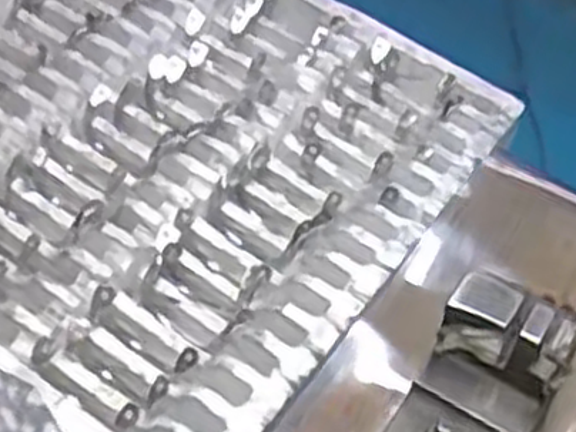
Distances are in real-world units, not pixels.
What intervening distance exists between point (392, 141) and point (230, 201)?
182mm

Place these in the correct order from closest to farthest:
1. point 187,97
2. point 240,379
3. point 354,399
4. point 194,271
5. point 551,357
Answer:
point 551,357 → point 354,399 → point 240,379 → point 194,271 → point 187,97

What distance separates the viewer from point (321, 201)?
923 millimetres

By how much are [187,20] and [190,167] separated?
0.677 ft

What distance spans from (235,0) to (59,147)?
27.1cm

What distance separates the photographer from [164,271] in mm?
854

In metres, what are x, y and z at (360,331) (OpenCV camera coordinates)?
(0.040, 0.064, 0.541)

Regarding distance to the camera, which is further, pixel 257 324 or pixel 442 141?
pixel 442 141

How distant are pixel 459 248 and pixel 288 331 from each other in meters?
0.254

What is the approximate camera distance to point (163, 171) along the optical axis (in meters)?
0.897

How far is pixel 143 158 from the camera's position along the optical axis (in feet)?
3.028

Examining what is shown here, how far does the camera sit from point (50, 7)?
105.0 centimetres

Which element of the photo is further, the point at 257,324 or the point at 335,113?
the point at 335,113

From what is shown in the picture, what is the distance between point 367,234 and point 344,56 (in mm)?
235

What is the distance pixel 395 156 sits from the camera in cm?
95.6

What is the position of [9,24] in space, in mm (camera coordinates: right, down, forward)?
(-296, -204, 1033)

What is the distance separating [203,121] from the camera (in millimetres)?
947

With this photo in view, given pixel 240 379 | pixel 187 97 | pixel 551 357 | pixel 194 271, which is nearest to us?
pixel 551 357

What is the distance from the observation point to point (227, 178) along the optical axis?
894mm

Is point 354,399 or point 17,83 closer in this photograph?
point 354,399

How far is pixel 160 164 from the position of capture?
35.57 inches

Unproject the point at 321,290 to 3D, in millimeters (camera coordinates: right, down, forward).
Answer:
(29, 63, 833)

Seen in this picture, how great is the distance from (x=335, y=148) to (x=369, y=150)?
36 millimetres
